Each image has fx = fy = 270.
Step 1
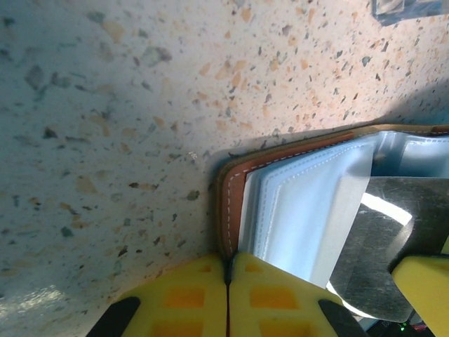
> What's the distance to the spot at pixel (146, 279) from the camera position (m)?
0.079 metres
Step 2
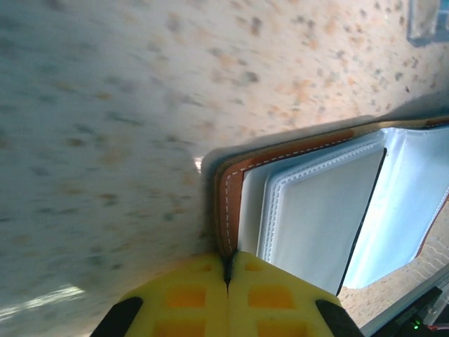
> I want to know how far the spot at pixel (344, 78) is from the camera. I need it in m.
0.088 metres
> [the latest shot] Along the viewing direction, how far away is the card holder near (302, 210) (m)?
0.091 metres
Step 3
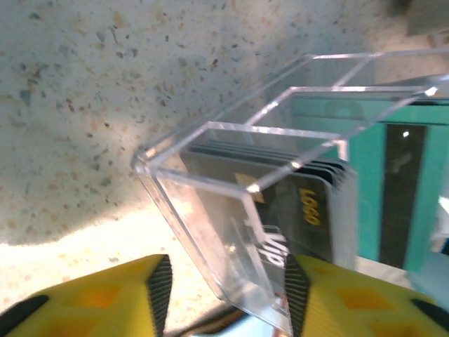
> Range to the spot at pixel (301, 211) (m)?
0.086 metres
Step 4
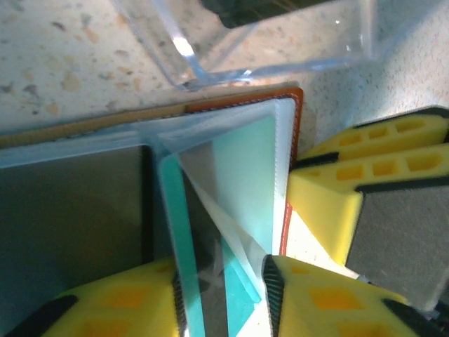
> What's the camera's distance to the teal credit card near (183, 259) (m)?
0.082 metres
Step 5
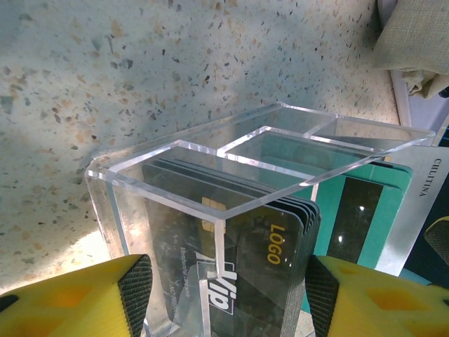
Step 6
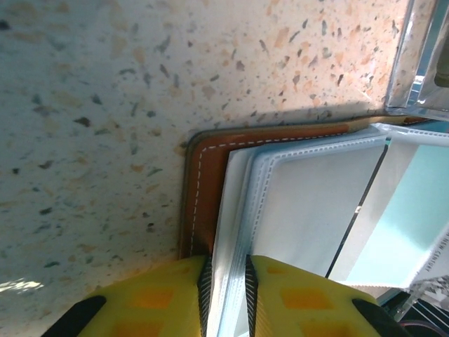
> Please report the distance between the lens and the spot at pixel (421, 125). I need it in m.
0.124 metres
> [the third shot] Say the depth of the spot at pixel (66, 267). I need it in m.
0.101 metres
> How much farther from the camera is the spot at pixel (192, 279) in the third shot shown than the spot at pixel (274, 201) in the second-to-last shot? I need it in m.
0.065 metres
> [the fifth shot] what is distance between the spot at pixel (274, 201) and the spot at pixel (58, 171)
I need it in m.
0.065 metres
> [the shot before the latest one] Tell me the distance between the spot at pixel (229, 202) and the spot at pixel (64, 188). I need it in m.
0.053 metres
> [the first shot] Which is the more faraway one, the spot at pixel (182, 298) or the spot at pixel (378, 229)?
the spot at pixel (378, 229)
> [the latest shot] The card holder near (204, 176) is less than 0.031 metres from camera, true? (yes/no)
no
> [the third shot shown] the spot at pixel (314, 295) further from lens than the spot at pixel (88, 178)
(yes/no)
no
